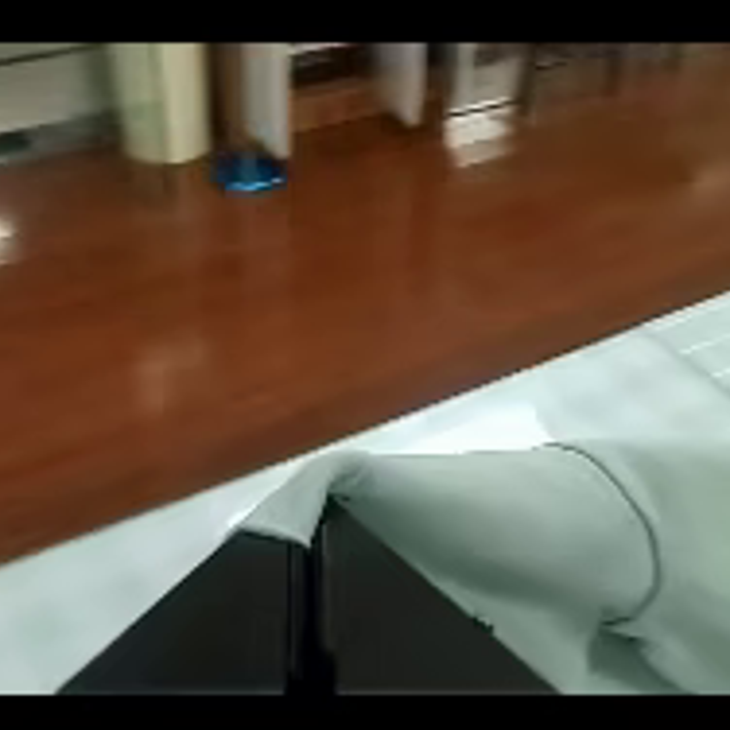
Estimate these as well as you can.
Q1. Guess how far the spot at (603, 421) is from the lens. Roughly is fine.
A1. about 41 inches

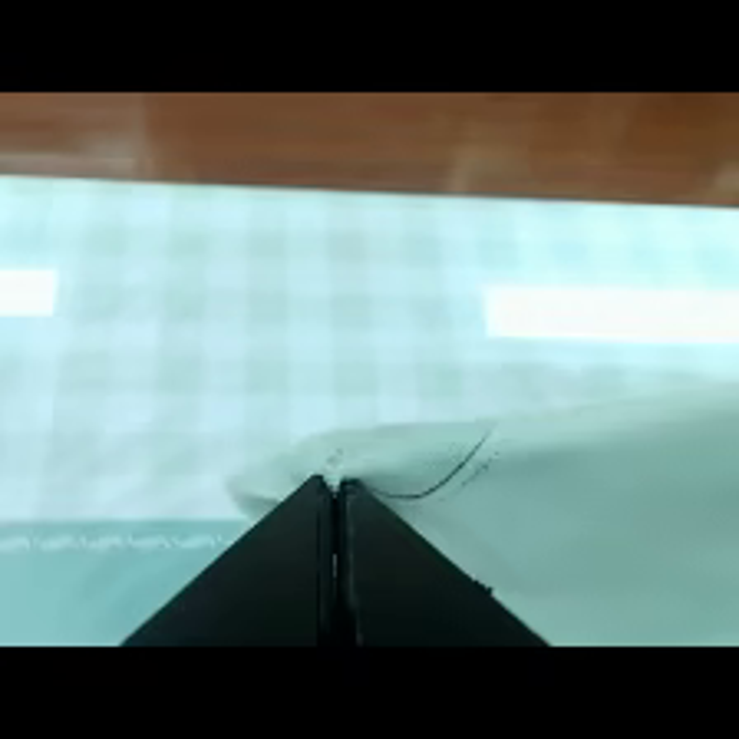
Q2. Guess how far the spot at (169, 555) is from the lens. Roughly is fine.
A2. about 23 inches

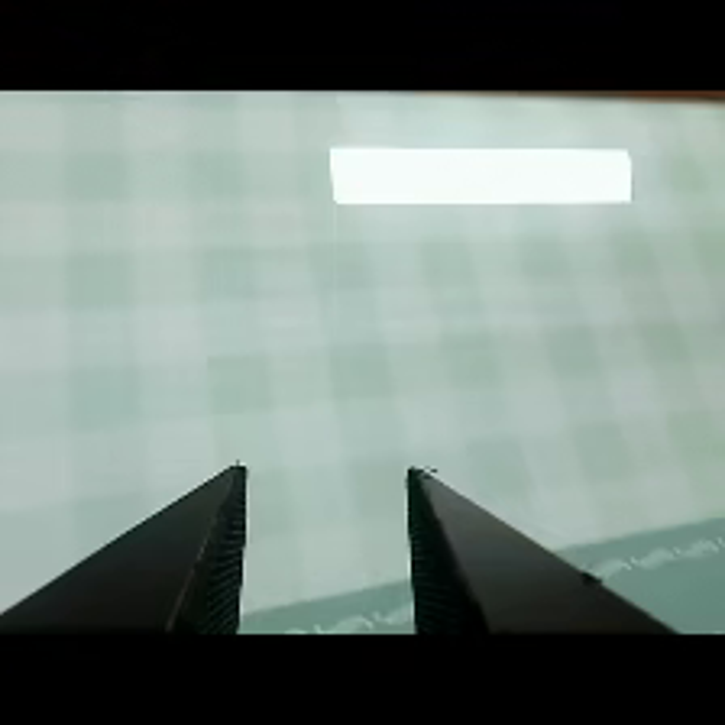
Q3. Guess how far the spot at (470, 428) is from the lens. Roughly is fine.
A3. about 20 inches

